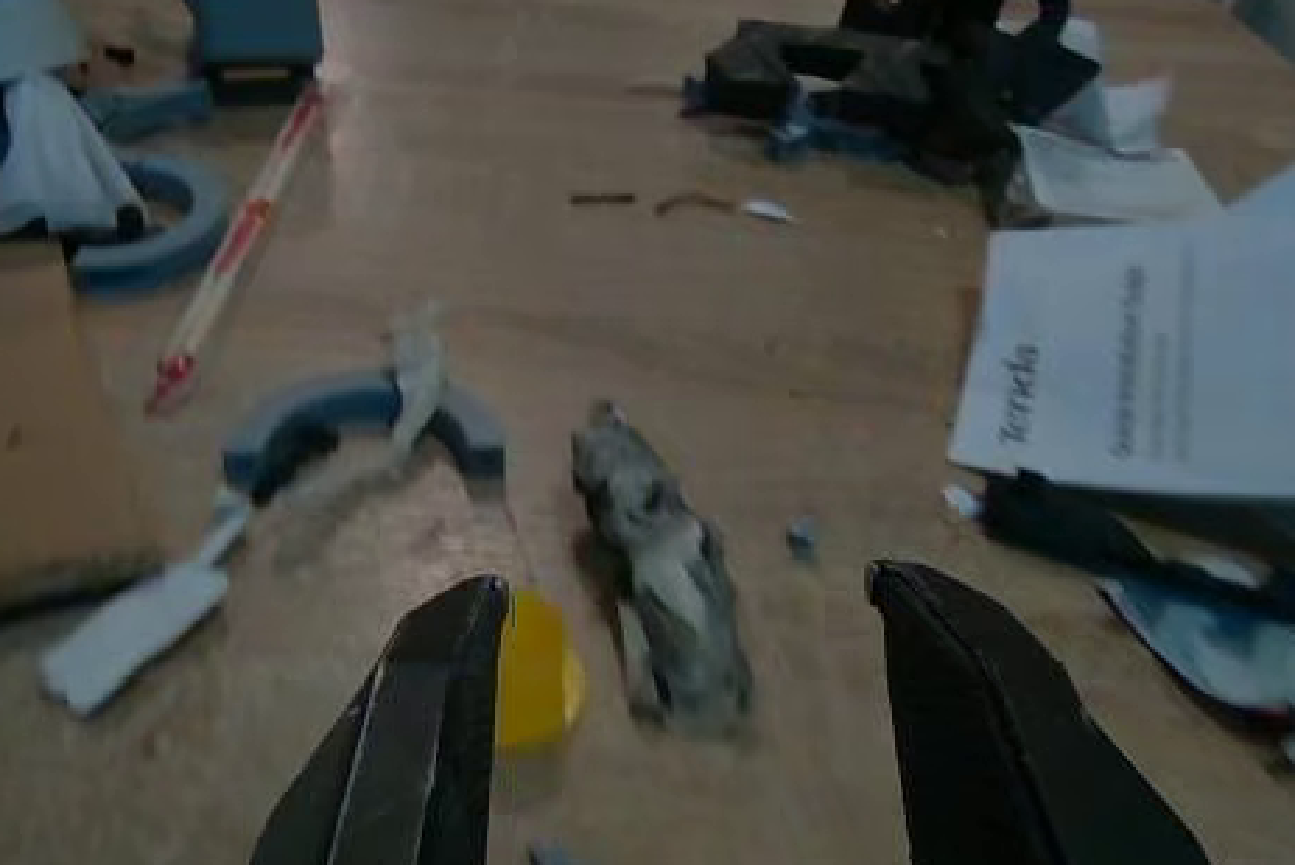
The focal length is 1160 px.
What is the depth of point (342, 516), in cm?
27.1
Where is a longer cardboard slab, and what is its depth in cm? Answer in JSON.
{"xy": [23, 426], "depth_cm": 27.9}
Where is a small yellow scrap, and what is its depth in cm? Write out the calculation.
Location: (535, 664)
Edge pixels: (538, 752), (543, 598)
Size in pixels = sqrt((543 - 538)^2 + (752 - 598)^2) = 154 px
Actual size ≈ 3.0 cm
Distance = focal length * actual size / size in pixels = 1160 * 3.0 / 154 = 22.6 cm
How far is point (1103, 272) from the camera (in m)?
0.342
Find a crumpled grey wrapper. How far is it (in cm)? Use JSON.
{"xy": [655, 555], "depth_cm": 24.6}
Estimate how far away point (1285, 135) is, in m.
0.522
